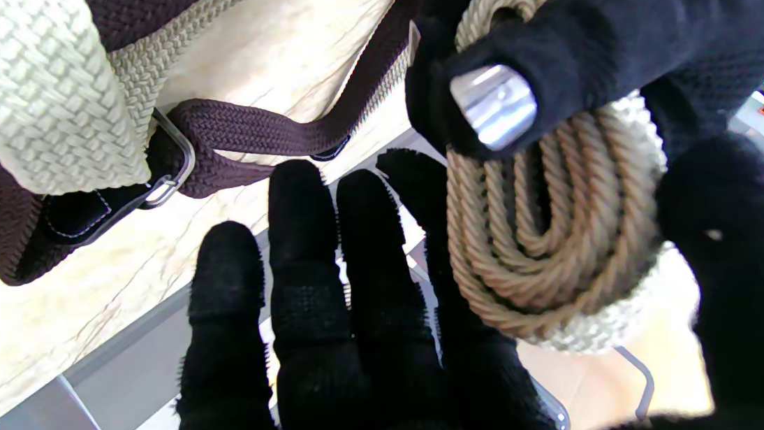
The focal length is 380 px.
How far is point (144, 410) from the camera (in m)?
0.333
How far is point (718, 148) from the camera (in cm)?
6.7
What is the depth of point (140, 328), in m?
0.367
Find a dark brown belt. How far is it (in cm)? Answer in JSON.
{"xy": [31, 226], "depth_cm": 15.6}
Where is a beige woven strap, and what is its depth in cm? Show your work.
Pixel: (547, 281)
Opposite edges: (447, 222), (655, 222)
Size in pixels = 655 − 447 = 208 px
Actual size ≈ 4.7 cm
Distance from the camera = focal length × actual size / size in pixels = 380 × 4.7 / 208 = 8.6 cm
